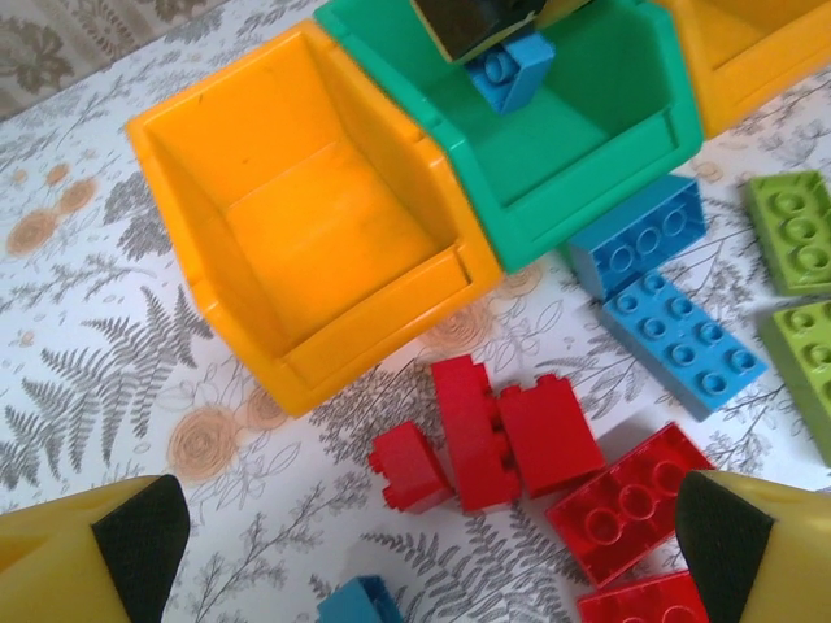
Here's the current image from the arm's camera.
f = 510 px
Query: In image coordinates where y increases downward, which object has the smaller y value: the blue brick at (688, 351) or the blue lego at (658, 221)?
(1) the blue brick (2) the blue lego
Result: 2
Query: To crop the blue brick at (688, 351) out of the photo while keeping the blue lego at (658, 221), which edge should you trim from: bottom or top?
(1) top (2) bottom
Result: 2
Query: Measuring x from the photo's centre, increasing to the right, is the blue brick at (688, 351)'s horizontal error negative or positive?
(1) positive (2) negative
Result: 1
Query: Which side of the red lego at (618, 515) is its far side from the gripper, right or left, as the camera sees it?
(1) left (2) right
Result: 2
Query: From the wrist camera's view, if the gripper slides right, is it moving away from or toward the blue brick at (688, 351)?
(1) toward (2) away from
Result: 1
